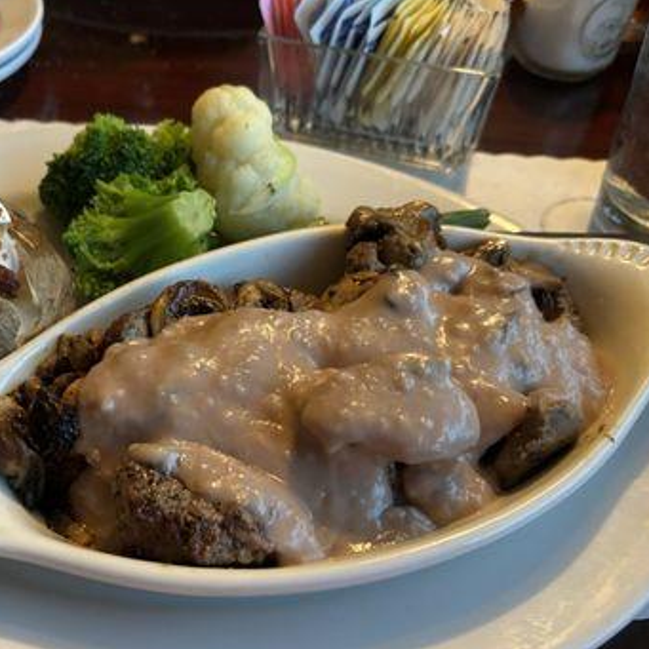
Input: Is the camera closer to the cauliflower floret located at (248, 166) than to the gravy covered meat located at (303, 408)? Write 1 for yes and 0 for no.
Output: 0
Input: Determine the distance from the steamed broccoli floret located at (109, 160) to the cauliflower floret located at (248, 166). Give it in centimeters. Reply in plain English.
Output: Close to 4.8 cm.
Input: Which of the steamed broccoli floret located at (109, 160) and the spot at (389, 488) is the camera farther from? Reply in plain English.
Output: I think the steamed broccoli floret located at (109, 160).
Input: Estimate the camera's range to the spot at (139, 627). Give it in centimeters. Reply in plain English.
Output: It's roughly 36.1 cm from the lens.
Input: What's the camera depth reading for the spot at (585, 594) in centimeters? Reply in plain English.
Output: 37.0 cm, roughly.
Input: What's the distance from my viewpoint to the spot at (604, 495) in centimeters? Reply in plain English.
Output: I'd estimate 39.4 cm.
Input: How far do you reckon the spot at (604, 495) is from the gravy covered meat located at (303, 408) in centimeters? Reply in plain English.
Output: Approximately 9.2 cm.
